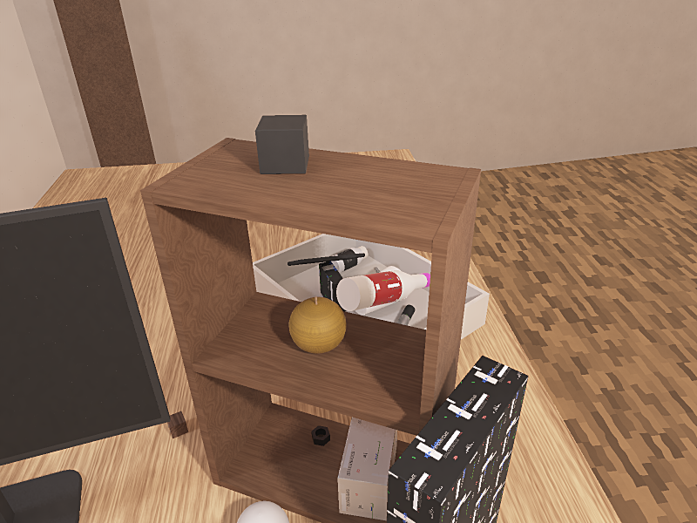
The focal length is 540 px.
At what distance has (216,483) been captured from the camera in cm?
78.2

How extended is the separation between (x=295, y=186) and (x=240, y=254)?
0.21 meters

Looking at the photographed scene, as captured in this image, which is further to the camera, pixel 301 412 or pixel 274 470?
pixel 301 412

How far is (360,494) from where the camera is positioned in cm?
69.9

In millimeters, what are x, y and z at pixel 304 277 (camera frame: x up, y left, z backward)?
(-37, 100, -1227)

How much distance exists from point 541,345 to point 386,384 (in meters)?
1.90

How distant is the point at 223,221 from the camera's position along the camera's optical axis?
2.175ft

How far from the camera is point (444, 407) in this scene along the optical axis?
1.750 ft

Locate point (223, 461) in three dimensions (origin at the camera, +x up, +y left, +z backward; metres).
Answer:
(-0.288, 0.180, -0.776)

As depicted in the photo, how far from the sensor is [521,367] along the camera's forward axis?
97.5 cm

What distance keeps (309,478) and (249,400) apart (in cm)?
14.6

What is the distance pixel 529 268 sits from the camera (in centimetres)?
283.9

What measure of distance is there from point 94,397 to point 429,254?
849mm

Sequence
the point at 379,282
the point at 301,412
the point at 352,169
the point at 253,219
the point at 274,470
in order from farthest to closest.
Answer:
1. the point at 379,282
2. the point at 301,412
3. the point at 274,470
4. the point at 352,169
5. the point at 253,219

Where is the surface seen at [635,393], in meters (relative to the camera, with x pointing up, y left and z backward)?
(-0.512, -1.114, -2.091)

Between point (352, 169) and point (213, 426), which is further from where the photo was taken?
point (213, 426)

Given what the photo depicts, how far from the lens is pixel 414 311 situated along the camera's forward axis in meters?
1.10

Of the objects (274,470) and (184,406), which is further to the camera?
(184,406)

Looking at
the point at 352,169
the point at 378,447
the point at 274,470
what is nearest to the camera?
the point at 352,169

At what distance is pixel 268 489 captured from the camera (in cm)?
76.3

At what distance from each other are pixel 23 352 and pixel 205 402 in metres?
0.22

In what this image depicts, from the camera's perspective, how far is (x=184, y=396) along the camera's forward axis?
0.93 meters

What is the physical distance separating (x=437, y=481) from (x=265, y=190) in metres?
0.31
